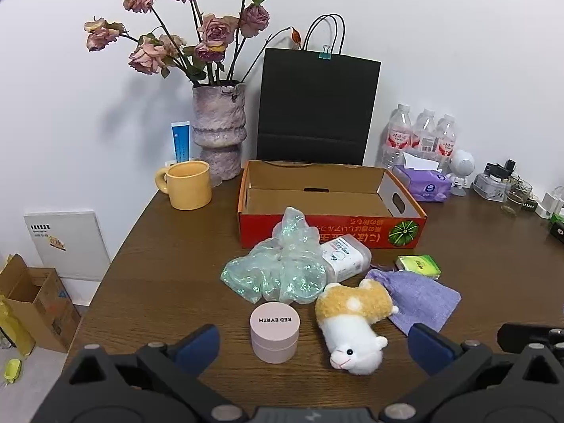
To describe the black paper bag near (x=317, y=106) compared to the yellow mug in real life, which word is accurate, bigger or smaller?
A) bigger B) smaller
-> A
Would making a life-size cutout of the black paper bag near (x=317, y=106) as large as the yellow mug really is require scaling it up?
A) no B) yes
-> A
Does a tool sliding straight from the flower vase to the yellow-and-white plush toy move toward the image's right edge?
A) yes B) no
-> A
